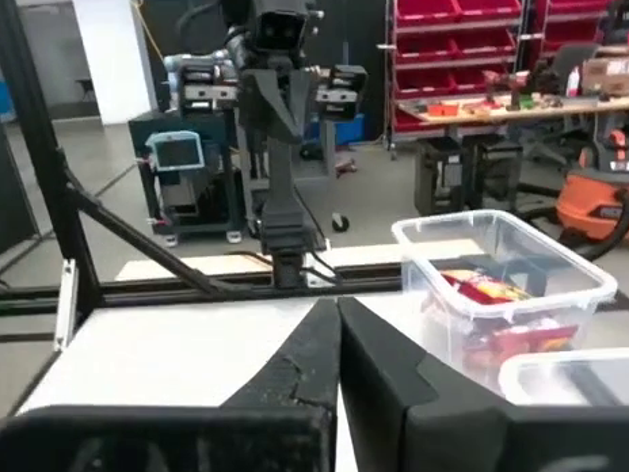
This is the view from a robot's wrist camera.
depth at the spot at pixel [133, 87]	467.0 cm
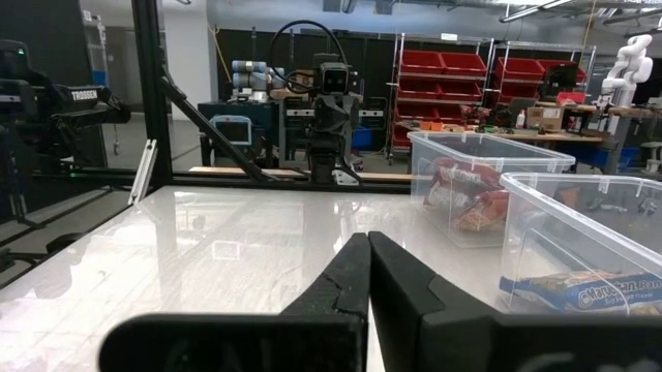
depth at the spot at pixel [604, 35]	445.3 cm
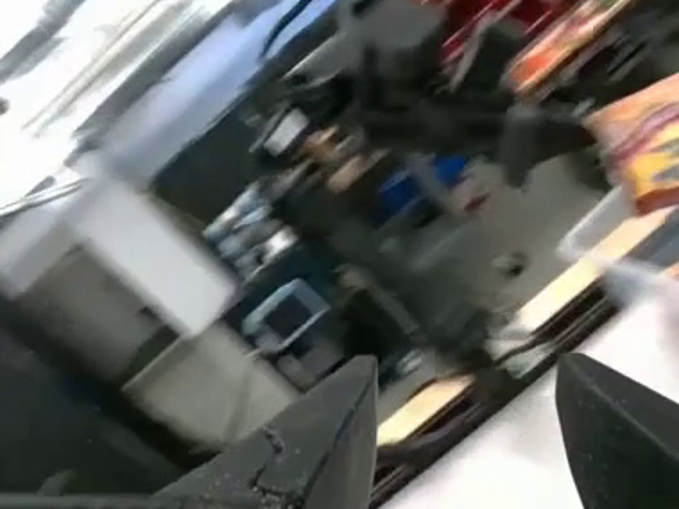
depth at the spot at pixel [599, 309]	72.6 cm
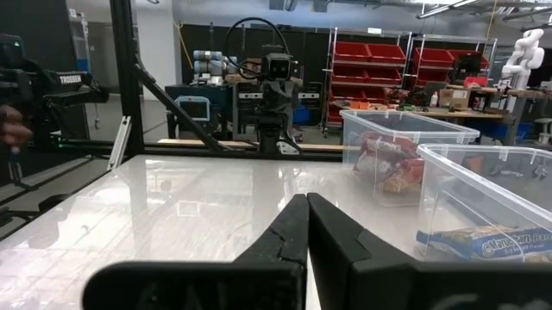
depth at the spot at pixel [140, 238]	39.7 cm
